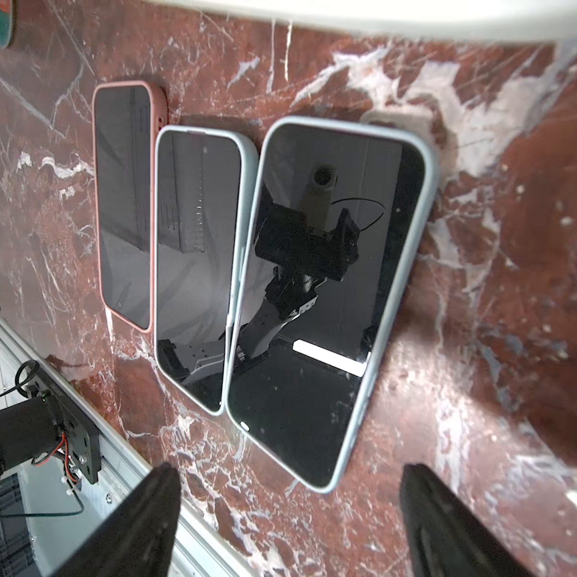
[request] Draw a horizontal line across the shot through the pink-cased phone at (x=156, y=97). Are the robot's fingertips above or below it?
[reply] The robot's fingertips appear below the pink-cased phone at (x=156, y=97) in the shot.
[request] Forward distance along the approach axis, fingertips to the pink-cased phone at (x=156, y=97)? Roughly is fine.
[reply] 0.15 m in the pointing direction.
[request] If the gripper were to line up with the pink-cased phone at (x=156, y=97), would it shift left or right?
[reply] Left, judging by the image.
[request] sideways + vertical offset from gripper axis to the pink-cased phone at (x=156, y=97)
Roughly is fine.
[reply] Move the gripper 0.08 m to the left and 0.10 m up.
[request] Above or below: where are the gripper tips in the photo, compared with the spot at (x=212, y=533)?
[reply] The gripper tips appear above the spot at (x=212, y=533) in the photo.
